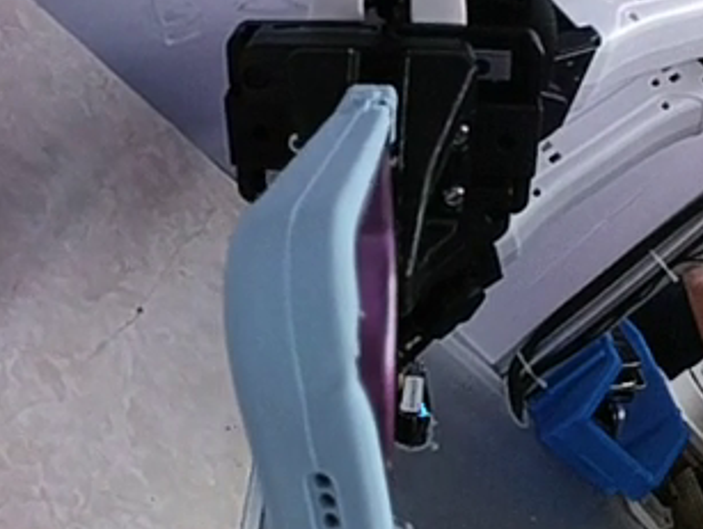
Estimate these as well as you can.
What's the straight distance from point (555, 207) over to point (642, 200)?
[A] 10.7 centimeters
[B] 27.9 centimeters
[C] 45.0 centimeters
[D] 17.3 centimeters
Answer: B
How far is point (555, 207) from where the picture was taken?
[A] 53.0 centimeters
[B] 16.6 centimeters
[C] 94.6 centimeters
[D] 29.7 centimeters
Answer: A
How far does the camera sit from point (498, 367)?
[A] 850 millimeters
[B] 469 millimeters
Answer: A
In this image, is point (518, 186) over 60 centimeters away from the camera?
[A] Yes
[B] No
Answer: B
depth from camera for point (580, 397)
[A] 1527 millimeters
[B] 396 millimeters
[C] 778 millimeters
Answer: C
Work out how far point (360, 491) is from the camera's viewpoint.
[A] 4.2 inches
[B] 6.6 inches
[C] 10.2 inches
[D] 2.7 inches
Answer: D
